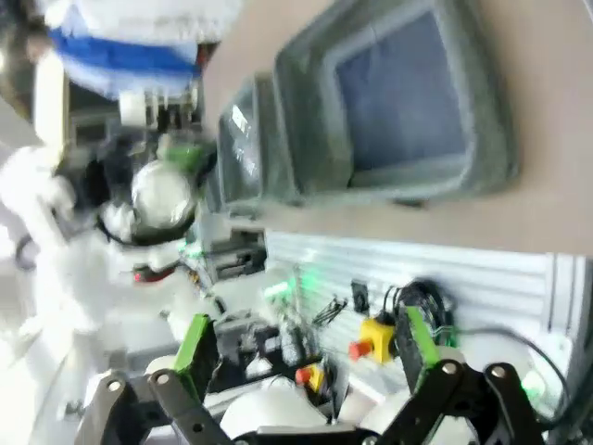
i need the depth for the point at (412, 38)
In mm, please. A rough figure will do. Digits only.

308

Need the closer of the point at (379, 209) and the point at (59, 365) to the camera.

point at (379, 209)

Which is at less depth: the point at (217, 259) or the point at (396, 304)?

point at (396, 304)

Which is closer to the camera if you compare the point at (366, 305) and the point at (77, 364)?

point at (366, 305)

